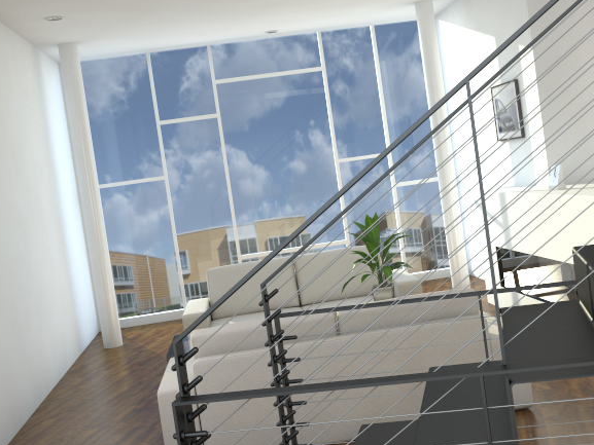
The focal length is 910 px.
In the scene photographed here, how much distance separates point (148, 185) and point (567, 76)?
12.9 ft

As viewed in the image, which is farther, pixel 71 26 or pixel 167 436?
pixel 71 26

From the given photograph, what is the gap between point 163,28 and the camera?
7.02 m

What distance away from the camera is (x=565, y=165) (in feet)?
19.7

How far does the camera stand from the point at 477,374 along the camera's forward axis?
1.92 metres

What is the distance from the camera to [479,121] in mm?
7419

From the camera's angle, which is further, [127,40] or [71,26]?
[127,40]

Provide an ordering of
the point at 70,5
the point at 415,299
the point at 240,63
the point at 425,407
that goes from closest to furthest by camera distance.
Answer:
the point at 425,407 < the point at 415,299 < the point at 70,5 < the point at 240,63

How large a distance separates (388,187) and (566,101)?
8.82ft

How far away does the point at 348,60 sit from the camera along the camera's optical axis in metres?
8.35

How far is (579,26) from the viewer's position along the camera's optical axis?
5915 millimetres

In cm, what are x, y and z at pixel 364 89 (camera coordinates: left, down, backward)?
(-63, -123, -838)

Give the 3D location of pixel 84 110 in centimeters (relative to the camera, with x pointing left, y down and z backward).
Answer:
(165, -88, -717)

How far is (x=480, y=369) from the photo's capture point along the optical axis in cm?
195

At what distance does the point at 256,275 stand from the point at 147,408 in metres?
1.73

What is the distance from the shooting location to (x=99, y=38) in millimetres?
7097

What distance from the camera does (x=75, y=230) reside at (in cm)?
774

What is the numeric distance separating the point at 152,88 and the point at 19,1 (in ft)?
9.04

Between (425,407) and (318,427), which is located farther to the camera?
(318,427)

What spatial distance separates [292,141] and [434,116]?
1.51 meters

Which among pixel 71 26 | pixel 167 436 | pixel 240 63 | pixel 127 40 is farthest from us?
pixel 240 63

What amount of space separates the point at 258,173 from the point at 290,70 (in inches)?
38.7

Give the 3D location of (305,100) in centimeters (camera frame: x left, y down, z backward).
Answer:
(-8, -112, -834)
